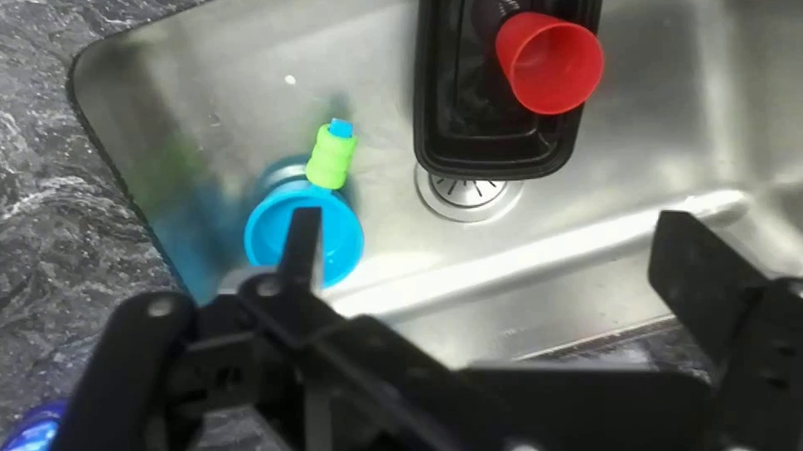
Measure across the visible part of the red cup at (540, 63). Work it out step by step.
Real size: about 8.8 cm
Edge pixels: (497, 50), (599, 82)
Size in the image = sqrt((599 - 497)^2 + (82 - 50)^2) = 107 px
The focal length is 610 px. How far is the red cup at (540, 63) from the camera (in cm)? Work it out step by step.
Depth = focal length * real size / size in the image = 610 * 8.8 / 107 = 50.2 cm
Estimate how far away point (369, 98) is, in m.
0.60
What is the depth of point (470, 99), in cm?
59.5
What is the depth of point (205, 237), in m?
0.60
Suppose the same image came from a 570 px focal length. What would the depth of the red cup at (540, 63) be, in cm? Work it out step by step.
Depth = focal length * real size / size in the image = 570 * 8.8 / 107 = 46.9 cm
